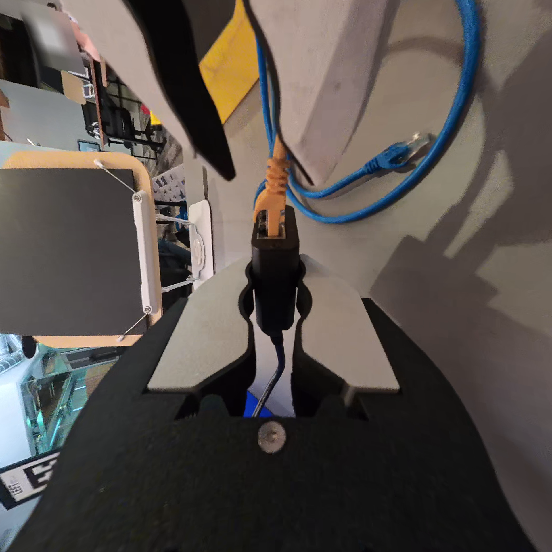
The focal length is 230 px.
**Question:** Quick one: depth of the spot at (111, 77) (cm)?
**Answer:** 363.4 centimeters.

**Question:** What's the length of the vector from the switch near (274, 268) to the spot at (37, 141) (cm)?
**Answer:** 762.2 centimeters.

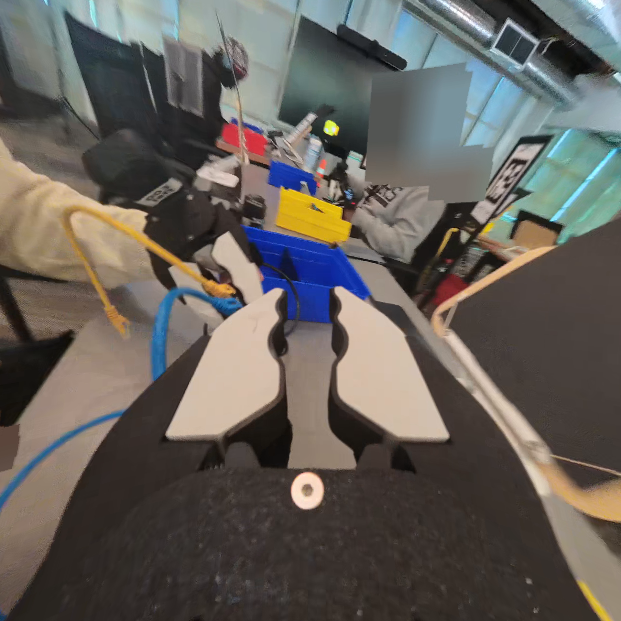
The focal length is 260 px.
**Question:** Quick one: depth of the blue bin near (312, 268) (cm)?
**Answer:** 69.7 centimeters.

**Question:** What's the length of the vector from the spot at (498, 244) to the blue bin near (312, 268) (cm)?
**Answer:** 266.1 centimeters.

